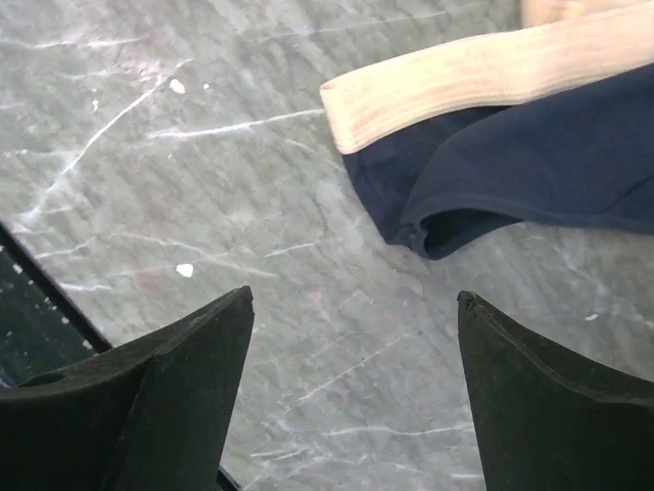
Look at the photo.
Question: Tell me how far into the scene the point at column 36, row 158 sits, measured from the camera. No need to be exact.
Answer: Maybe 26 centimeters.

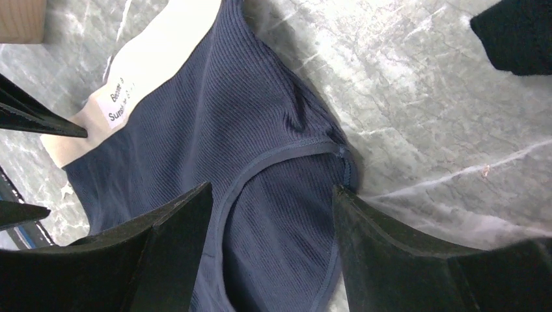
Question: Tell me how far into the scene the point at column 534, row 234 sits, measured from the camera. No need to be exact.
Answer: Maybe 12 centimeters.

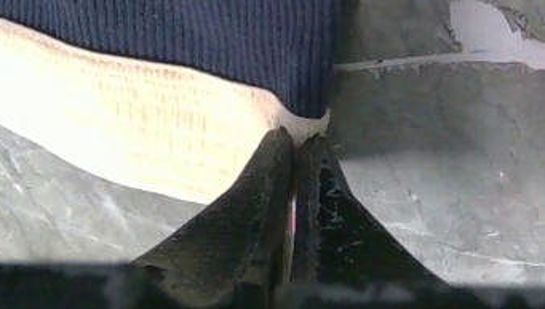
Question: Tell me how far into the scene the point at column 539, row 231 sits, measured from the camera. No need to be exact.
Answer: Maybe 14 centimeters.

